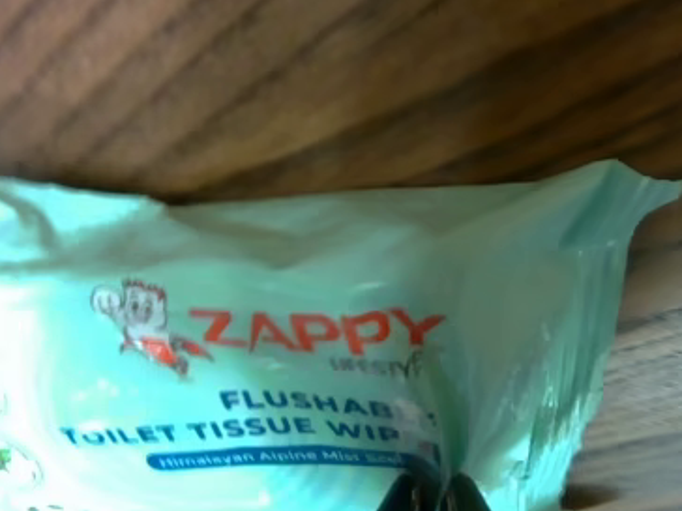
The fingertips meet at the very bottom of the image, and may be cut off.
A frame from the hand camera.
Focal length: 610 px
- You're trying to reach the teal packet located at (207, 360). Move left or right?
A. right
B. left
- B. left
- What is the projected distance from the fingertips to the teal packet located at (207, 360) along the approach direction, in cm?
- 0.5cm.
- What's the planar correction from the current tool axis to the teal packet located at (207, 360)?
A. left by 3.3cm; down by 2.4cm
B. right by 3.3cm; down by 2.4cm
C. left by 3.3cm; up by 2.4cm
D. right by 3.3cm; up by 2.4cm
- C. left by 3.3cm; up by 2.4cm
